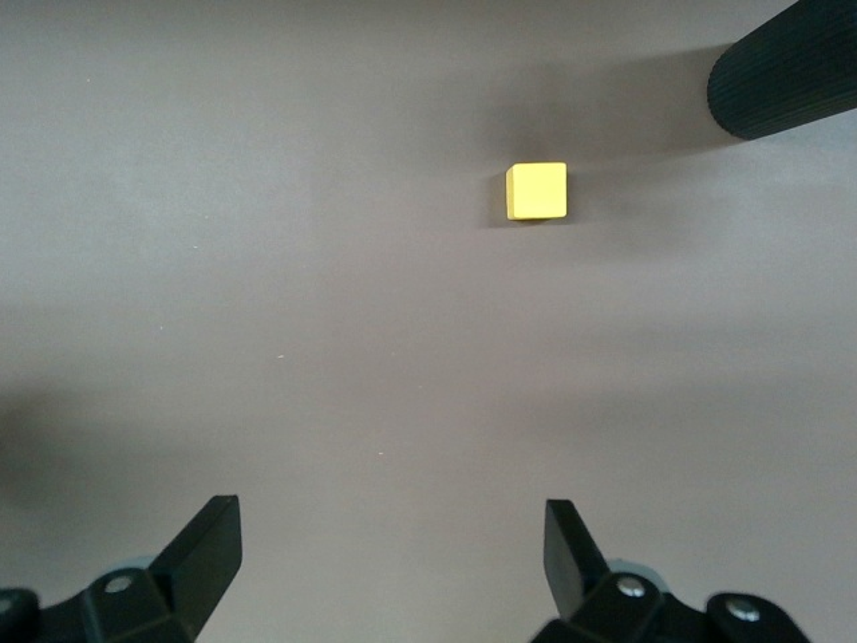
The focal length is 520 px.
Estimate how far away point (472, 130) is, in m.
0.521
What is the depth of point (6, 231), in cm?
53.8
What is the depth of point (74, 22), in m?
0.505
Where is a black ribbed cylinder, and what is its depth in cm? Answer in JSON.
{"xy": [786, 77], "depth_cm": 40.0}
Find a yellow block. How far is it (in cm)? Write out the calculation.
Pixel: (533, 184)
Edge pixels: (506, 192), (565, 190)
Size in pixels = sqrt((565 - 506)^2 + (192 - 190)^2) = 59 px
Physical size ≈ 5.4 cm
Distance from the camera = focal length * physical size / size in pixels = 520 * 5.4 / 59 = 47.6 cm
